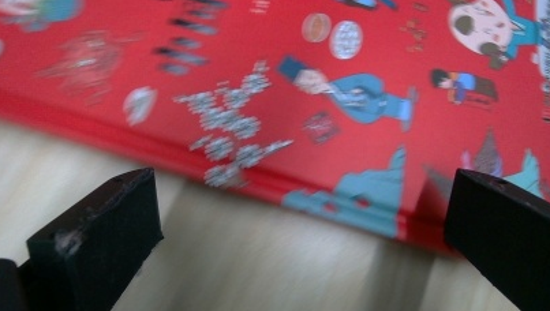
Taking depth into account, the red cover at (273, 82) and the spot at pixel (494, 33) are 9.1cm apart.
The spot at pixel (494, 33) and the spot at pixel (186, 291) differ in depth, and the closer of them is the spot at pixel (186, 291).
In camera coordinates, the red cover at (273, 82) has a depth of 10.6cm.
